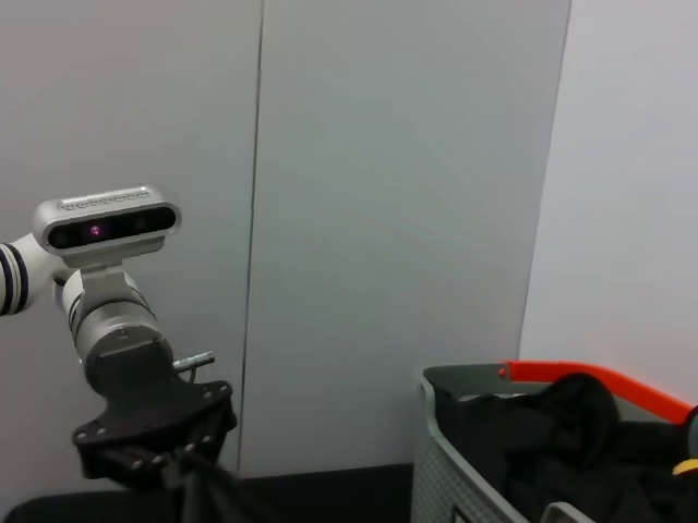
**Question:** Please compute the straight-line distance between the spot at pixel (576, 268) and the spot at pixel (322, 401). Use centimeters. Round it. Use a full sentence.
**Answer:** The distance from the spot at pixel (576, 268) to the spot at pixel (322, 401) is 36 cm.

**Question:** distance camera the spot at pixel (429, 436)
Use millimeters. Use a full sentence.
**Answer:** Looking through the camera, the spot at pixel (429, 436) is about 651 mm away.

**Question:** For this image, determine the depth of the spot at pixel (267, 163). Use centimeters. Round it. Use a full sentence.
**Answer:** In camera coordinates, the spot at pixel (267, 163) has a depth of 77 cm.

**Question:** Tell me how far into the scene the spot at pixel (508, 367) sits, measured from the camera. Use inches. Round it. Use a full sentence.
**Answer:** The camera sees the spot at pixel (508, 367) at a depth of 30 in.

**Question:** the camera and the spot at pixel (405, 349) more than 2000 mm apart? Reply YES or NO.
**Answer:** NO

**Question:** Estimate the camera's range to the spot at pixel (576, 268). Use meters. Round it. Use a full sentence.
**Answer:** The spot at pixel (576, 268) lies at roughly 0.84 m from the camera.

